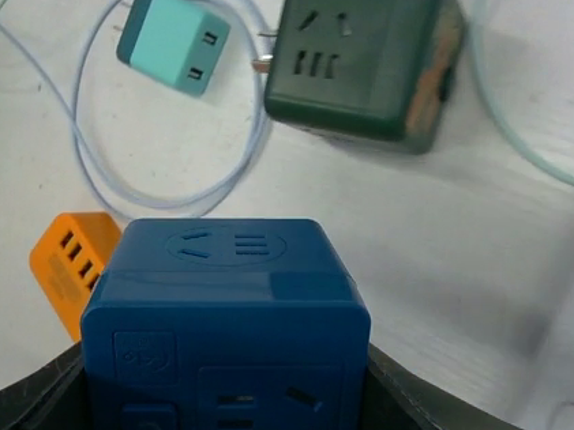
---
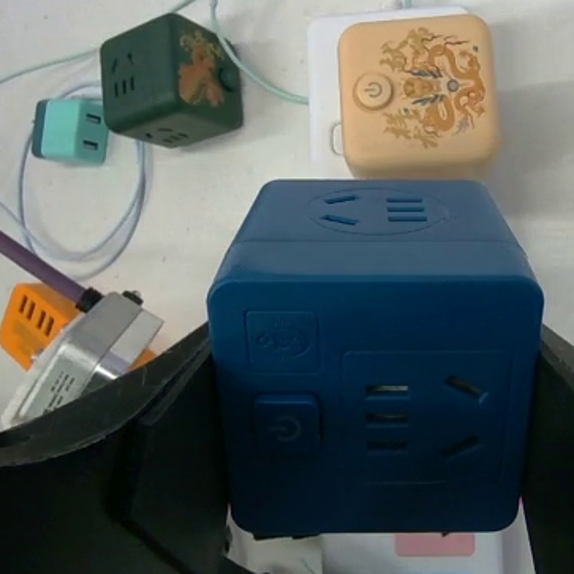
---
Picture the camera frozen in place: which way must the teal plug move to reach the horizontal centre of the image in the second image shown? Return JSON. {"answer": "right"}
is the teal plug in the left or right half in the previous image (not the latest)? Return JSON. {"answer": "left"}
